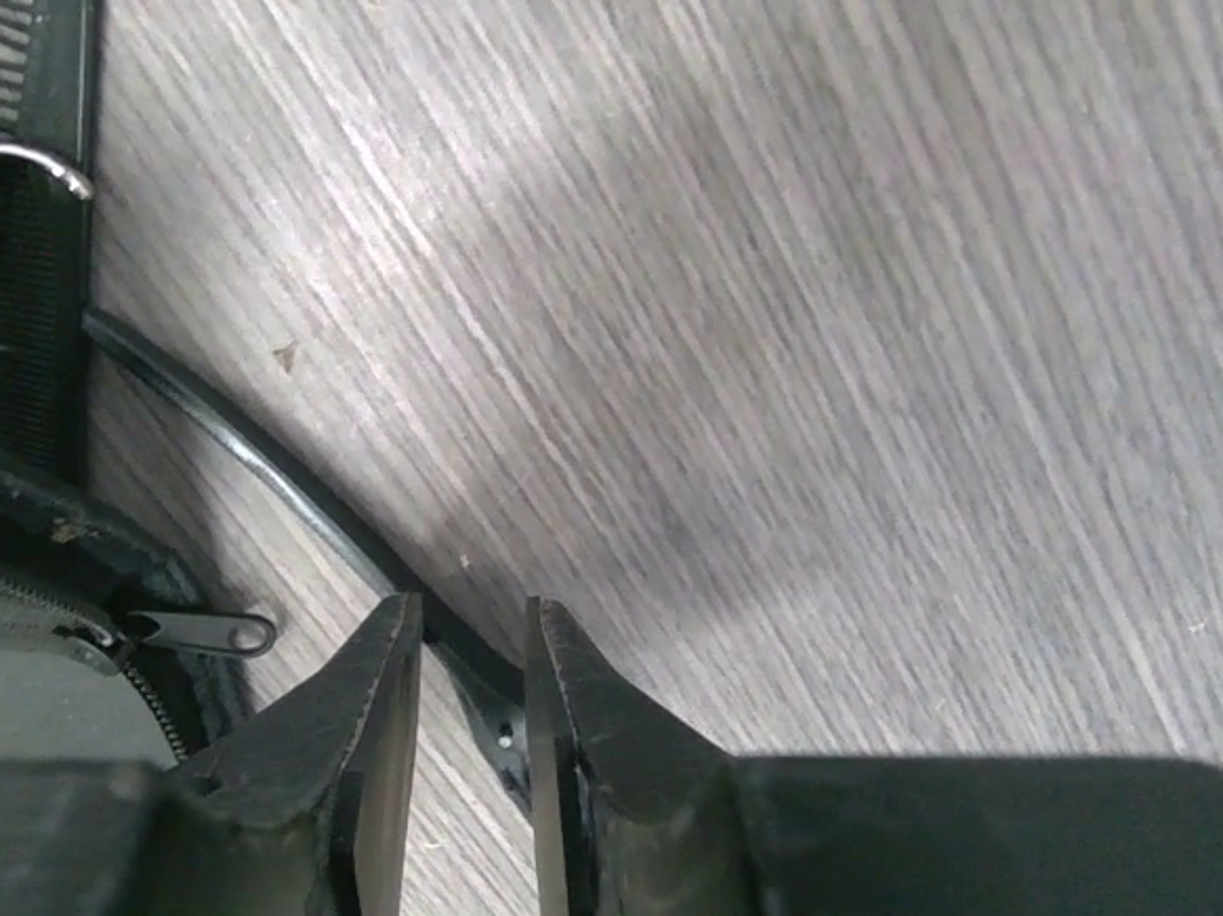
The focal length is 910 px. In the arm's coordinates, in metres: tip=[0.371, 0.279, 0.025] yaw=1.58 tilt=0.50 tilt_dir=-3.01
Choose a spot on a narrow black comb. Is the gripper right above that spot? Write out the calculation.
Narrow black comb: pixel (22, 53)
Spot straight below the gripper: (481, 579)
Gap right in the image ≈ -0.067 m
Gap up in the image ≈ 0.084 m
Image right, in the arm's axes = (cos(yaw), sin(yaw)) = (cos(1.58), sin(1.58)) = (-0.009, 1.000)
Image up, in the arm's axes = (-sin(yaw), cos(yaw)) = (-1.000, -0.009)
Move = gap right × image right + gap up × image up = -0.067 × (-0.009, 1.000) + 0.084 × (-1.000, -0.009) = (-0.083, -0.068) m
Goal = tip + move = (0.371, 0.279) + (-0.083, -0.068) = (0.288, 0.211) m
Distance to move = √((-0.083)² + (-0.068)²) = 0.107 m
Lined up (within 0.02 m)? 0.107 ≥ 0.02, so no
